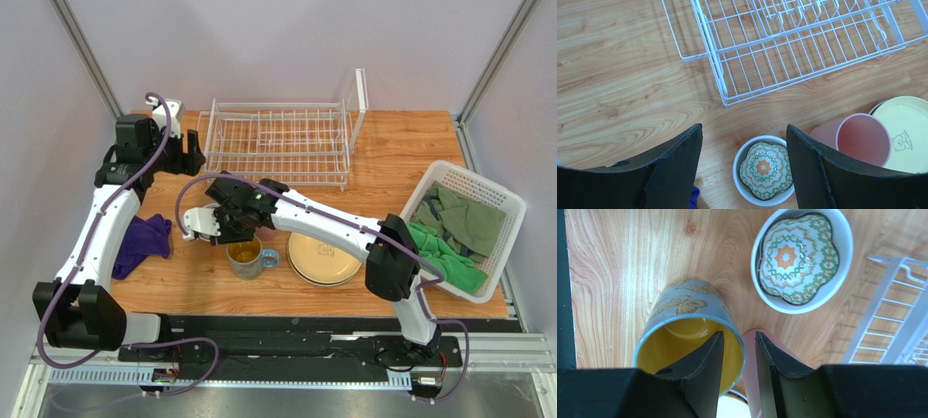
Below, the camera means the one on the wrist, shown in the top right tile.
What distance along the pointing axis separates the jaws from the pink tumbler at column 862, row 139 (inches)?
roughly 3.1 in
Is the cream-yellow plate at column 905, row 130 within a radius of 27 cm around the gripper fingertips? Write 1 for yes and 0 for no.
0
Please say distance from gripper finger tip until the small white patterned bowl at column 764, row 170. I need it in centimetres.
roughly 23.9 cm
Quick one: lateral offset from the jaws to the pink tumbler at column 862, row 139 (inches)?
right by 7.7 in
